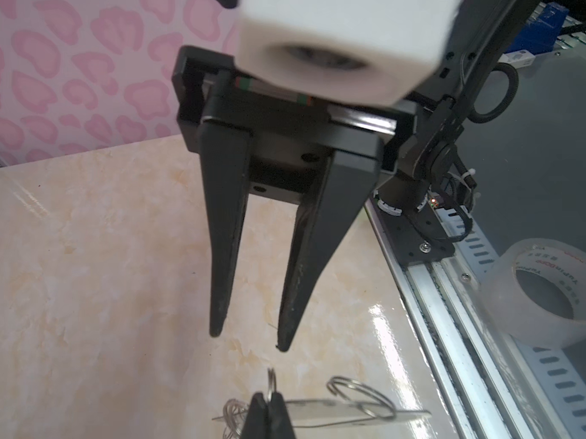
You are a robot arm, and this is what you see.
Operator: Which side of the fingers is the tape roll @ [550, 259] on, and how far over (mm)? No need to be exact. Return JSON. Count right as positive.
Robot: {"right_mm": 319}
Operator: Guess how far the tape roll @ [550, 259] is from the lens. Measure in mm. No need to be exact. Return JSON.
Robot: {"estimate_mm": 315}
